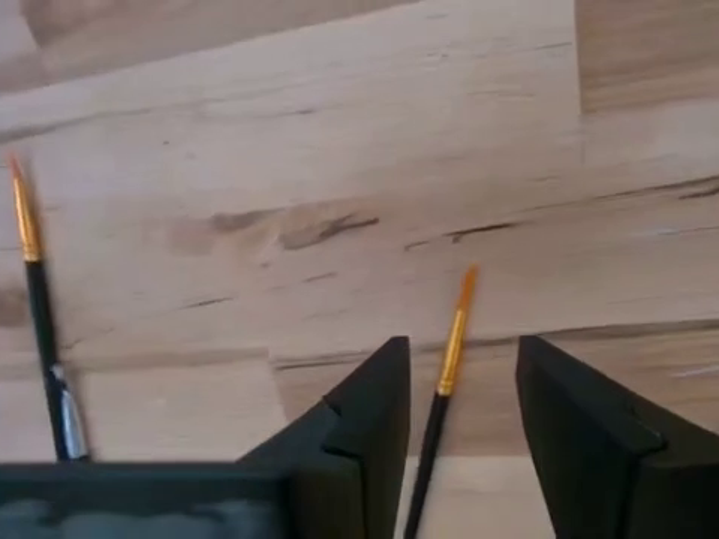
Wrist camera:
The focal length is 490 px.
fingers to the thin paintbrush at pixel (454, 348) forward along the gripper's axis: 2.8cm
